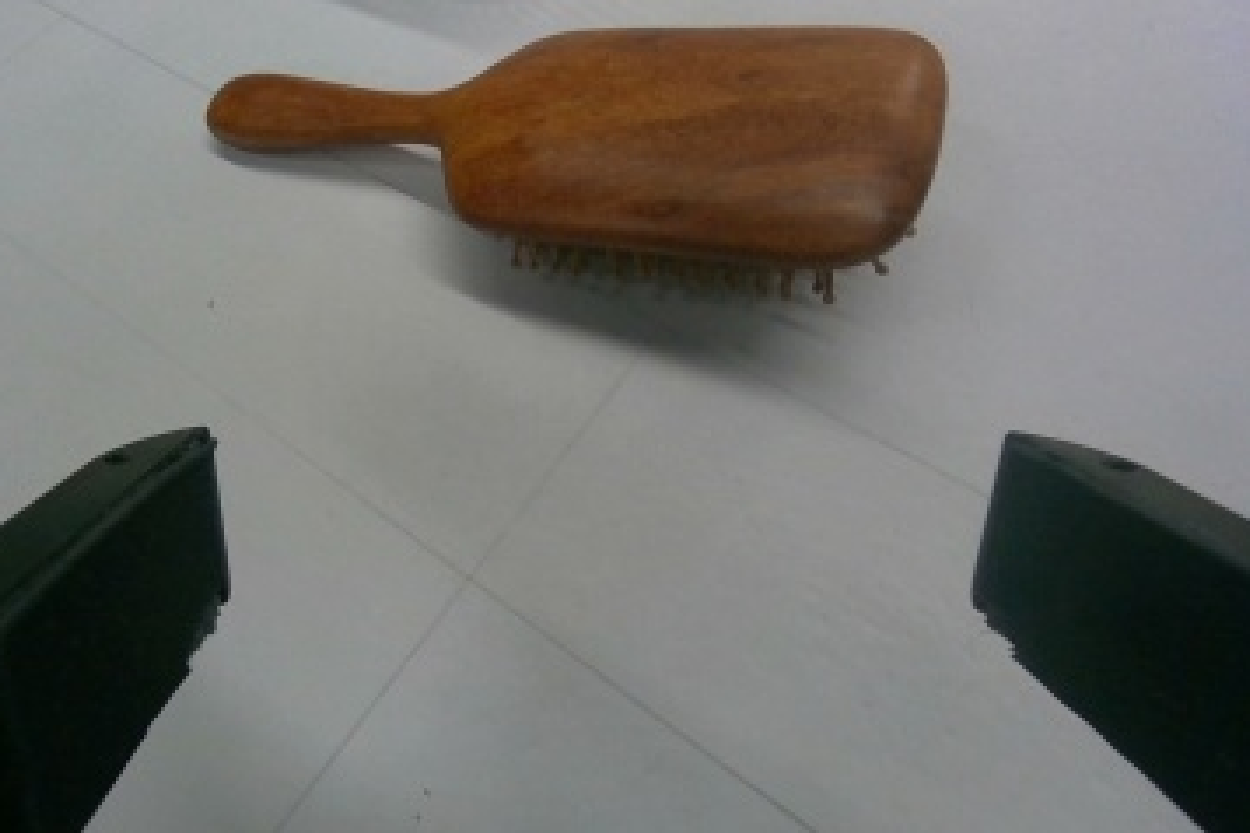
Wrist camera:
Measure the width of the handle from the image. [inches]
0.9in.

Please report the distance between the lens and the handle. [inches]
10.3in.

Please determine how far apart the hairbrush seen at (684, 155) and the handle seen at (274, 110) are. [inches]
5.9in.

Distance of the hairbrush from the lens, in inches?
7.5in.

